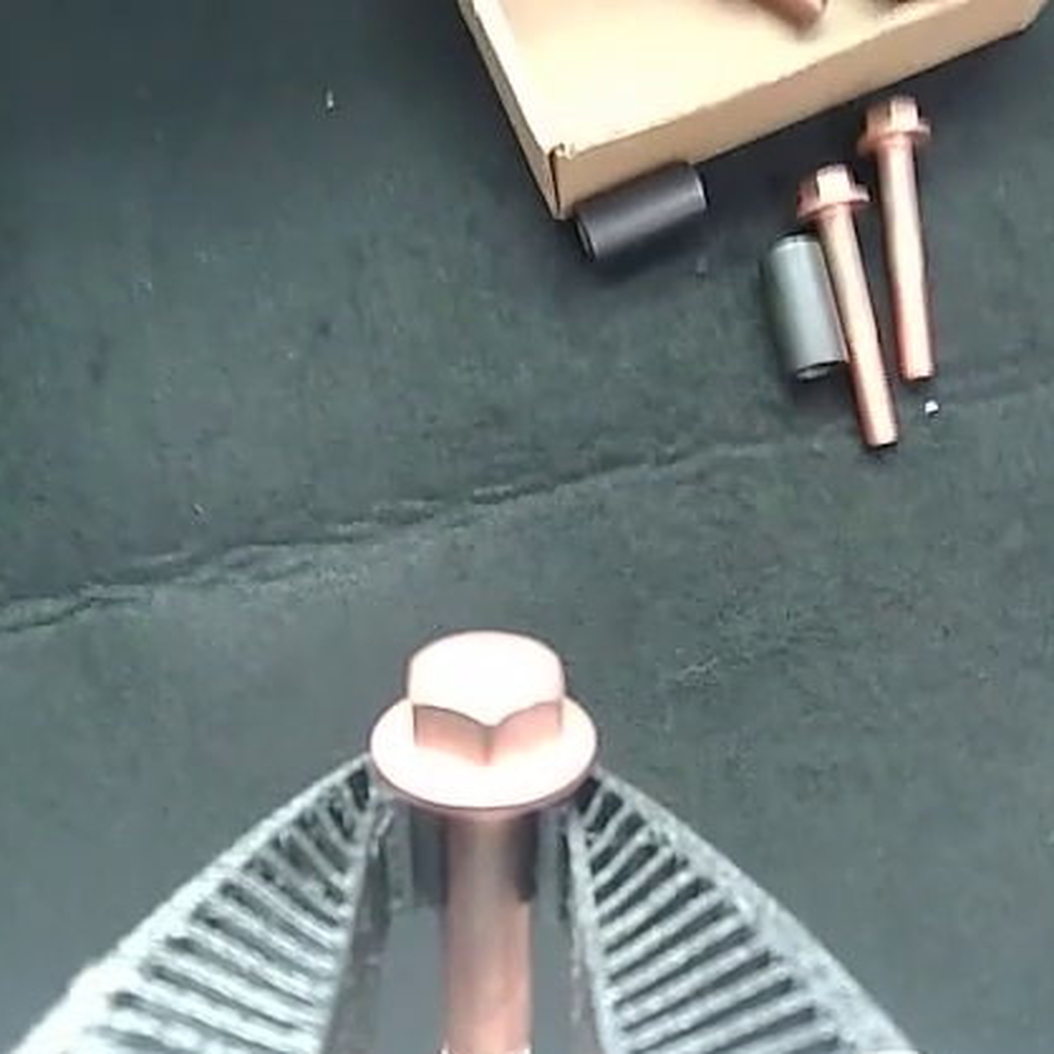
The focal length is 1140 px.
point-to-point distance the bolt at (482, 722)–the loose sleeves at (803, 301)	23.0 centimetres
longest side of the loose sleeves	3.9 centimetres
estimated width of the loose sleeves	1.8 centimetres
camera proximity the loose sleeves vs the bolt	the bolt
